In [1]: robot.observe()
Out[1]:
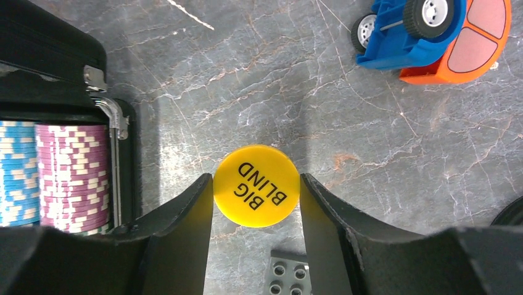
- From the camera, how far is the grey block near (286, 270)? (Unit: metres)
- 0.201 metres
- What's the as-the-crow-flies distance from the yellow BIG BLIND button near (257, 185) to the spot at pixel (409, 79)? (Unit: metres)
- 0.124 metres
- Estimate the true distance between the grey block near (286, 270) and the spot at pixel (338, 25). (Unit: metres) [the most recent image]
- 0.184 metres
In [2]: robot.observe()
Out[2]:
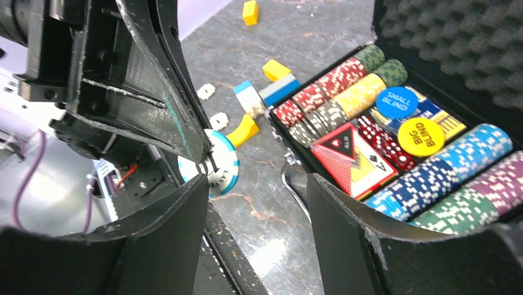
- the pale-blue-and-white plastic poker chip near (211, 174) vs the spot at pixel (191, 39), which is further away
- the spot at pixel (191, 39)
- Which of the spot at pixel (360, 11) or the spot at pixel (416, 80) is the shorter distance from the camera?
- the spot at pixel (416, 80)
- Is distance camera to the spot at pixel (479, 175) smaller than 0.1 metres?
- no
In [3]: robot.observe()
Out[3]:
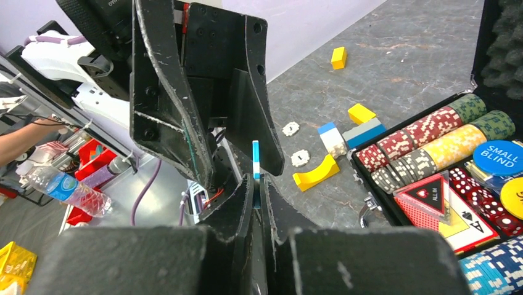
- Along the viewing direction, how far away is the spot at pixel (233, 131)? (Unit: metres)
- 0.214 metres
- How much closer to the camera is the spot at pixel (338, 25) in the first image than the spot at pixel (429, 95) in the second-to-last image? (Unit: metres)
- 0.158 metres
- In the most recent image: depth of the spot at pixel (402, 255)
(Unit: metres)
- 0.032 metres
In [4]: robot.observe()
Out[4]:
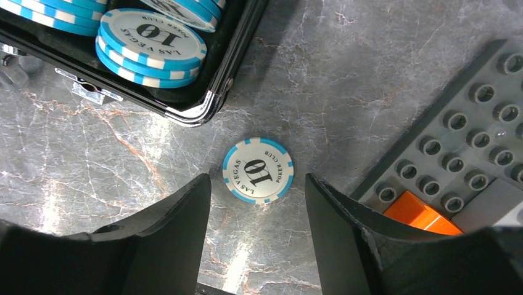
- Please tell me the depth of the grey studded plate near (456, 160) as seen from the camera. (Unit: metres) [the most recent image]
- 0.134 metres
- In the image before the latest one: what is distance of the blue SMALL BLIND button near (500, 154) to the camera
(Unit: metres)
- 0.316 metres
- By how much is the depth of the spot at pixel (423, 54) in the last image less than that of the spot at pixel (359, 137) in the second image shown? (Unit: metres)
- 0.222 metres
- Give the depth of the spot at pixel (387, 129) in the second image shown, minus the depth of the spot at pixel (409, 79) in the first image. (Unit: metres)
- 0.170 metres
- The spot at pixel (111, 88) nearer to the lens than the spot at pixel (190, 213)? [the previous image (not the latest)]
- yes
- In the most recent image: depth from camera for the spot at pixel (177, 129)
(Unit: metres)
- 0.147 metres
